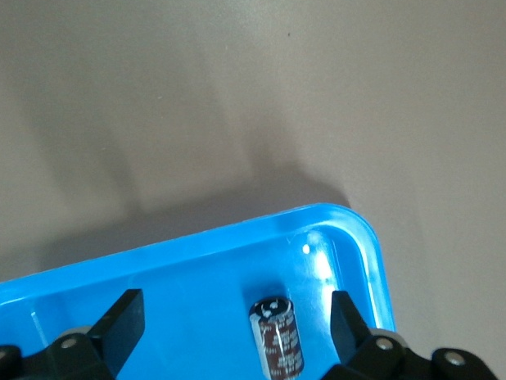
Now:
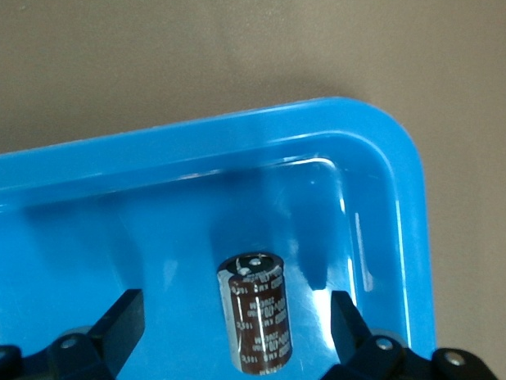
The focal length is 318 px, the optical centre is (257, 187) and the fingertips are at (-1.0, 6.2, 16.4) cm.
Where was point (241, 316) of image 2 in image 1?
[268, 345]
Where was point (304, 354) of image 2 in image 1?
[313, 363]
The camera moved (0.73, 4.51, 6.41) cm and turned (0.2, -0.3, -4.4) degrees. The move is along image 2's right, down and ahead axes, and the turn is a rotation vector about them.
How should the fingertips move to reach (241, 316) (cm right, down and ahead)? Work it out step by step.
In image 1: (268, 345)
Lens distortion: small
Corrected for the turn = (268, 345) rotated by (-0.2, 0.3, 4.4) degrees = (257, 347)
Parallax in y = 347 - 316 = 31 px
Pixels from centre = 347 - 187 = 160 px
Depth = (focal length * move down - pixels from centre * move ahead) / parallax = (318 * 4.51 - 160 * 6.41) / 31 = (1434.18 - 1025.6) / 31 = 408.58 / 31 = 13.2 cm
Right of the camera = (x - centre x) * depth / focal length = (241 - 257) * 13.2 / 318 = -0.7 cm
Down from the camera = (y - centre y) * depth / focal length = (316 - 187) * 13.2 / 318 = 5.4 cm
Offset = (right, down, depth) - fingertips = (-0.7, 5.4, 13.2) - (-1.0, 6.2, 16.4) = (0.3, -0.8, -3.2) cm
Would the fingertips close on that exact spot? maybe
